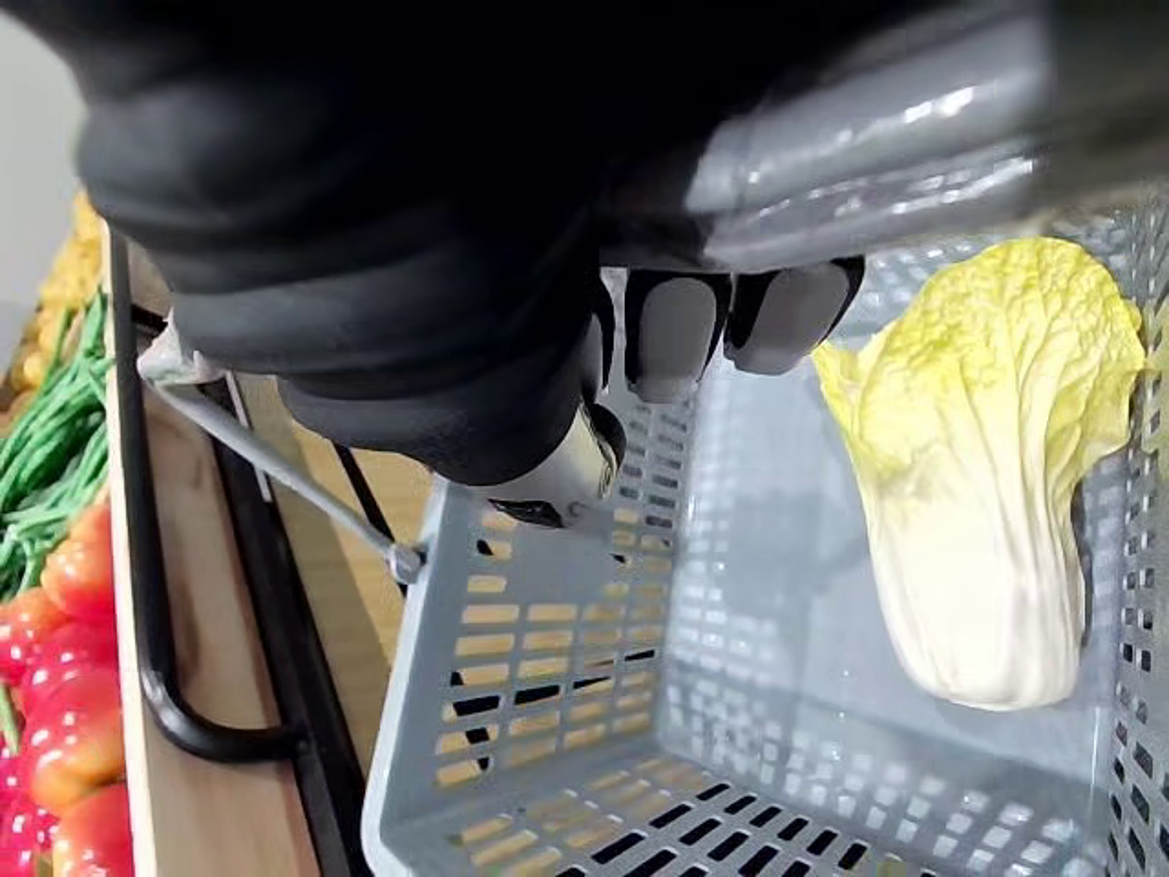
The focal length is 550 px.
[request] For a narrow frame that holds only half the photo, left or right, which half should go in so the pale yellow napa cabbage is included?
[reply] right
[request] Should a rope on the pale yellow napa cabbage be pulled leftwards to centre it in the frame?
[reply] yes
